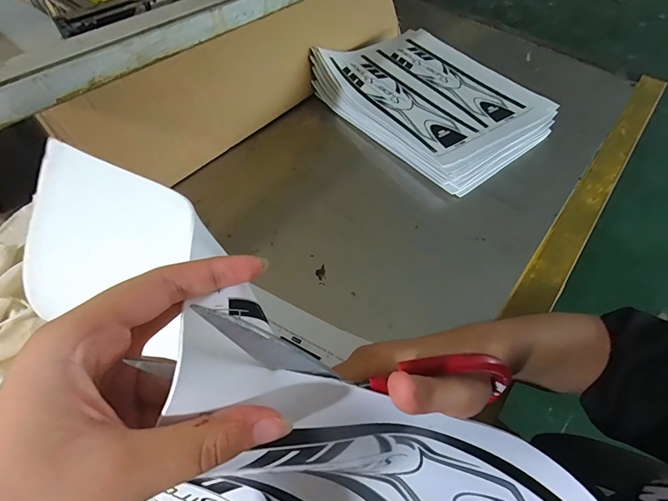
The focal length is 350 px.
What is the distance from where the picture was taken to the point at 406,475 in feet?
0.791

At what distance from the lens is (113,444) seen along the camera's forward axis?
10.8 centimetres

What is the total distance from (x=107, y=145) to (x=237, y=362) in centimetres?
38.6

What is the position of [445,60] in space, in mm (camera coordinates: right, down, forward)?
(197, -336, 615)

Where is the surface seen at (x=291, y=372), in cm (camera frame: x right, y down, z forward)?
(-1.8, 5.2, 14.8)

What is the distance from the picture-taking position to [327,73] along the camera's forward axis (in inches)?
22.55

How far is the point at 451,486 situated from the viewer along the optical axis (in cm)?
23.9

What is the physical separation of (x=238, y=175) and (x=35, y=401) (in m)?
0.405

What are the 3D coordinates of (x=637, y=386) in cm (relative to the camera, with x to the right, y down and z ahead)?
(24.0, 10.8, 27.4)

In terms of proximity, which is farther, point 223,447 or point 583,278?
point 583,278

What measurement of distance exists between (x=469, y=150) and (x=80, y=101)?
0.478 meters

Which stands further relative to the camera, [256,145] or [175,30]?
[256,145]

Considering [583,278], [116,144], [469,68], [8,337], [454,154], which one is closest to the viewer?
[8,337]

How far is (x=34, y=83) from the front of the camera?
0.855 feet

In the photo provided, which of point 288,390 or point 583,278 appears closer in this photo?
point 288,390

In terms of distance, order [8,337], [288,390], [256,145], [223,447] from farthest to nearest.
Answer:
[256,145] > [8,337] > [288,390] > [223,447]

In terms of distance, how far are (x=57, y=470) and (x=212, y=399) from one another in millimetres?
46

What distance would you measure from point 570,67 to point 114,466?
84.9 cm

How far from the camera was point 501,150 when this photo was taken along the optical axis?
503 millimetres

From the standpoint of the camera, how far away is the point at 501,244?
0.421m

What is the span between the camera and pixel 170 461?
0.364 feet

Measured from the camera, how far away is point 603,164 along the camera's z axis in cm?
50.6

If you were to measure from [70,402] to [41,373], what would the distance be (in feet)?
0.041
